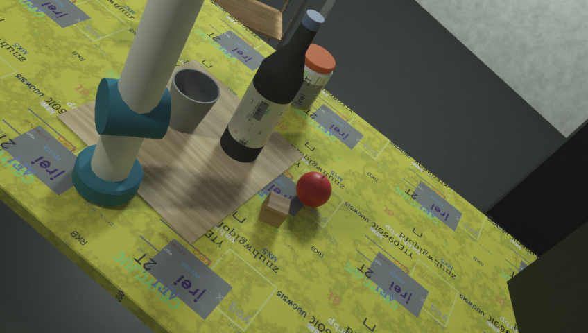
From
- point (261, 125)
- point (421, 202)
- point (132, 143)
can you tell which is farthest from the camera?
point (421, 202)

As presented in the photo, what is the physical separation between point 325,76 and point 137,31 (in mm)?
557

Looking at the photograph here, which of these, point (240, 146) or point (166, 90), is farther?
point (240, 146)

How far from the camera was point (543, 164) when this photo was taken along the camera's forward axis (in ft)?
7.966

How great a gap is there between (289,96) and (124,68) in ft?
0.987

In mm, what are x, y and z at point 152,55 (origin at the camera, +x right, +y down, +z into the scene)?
(-165, -129, 664)

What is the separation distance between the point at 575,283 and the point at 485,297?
326mm

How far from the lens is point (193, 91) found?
1020 millimetres

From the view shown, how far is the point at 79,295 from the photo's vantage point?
1509mm

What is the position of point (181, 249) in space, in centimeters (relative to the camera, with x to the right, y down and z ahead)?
(-16.8, 12.3, 84.7)

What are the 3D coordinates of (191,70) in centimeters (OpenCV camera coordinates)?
(-17.9, -16.7, 99.2)

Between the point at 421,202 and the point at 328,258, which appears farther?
the point at 421,202

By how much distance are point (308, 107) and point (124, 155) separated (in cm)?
52.7

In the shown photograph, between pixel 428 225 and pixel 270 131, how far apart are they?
1.314 ft

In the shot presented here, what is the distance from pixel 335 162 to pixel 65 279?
0.843 meters

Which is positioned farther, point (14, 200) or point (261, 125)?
point (261, 125)

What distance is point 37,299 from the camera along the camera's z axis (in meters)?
1.452

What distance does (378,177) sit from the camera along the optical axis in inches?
46.74

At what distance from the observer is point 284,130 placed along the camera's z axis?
1149mm

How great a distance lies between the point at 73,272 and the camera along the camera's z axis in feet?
5.060

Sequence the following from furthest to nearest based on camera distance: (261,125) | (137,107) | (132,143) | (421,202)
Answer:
(421,202) > (261,125) > (132,143) > (137,107)

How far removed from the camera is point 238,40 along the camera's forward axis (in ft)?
4.220

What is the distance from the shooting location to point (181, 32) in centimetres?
64.8
